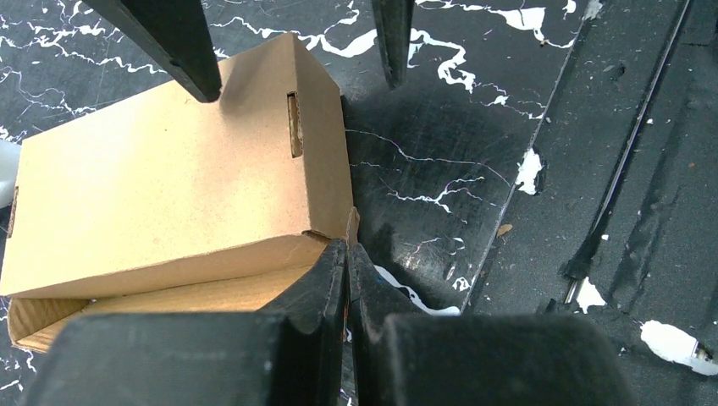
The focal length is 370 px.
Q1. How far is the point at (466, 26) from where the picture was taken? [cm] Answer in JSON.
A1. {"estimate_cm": 19.2}

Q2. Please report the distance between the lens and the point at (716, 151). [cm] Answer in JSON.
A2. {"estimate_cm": 14.4}

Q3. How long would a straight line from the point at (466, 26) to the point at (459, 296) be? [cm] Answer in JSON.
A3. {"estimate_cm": 13.9}

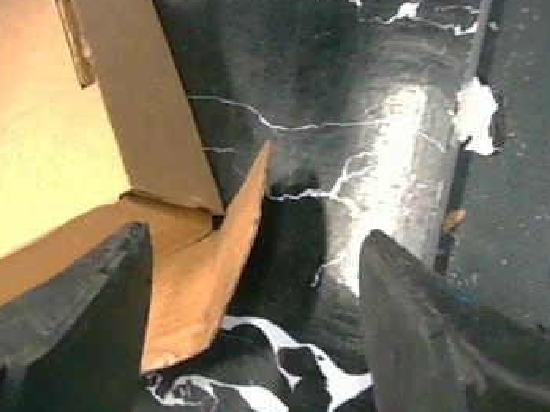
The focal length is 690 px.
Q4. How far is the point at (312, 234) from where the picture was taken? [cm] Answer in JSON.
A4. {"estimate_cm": 19.8}

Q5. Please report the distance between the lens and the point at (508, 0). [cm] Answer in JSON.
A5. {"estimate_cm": 19.0}

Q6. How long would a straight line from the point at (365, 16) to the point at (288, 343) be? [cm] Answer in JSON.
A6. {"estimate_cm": 9.8}

